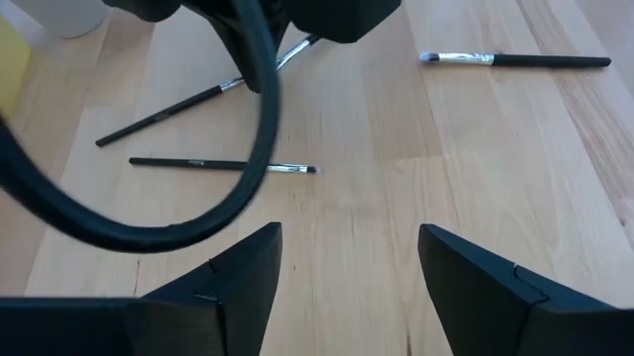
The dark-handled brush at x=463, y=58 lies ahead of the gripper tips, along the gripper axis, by 16.9 centimeters.
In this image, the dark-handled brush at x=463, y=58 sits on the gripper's right.
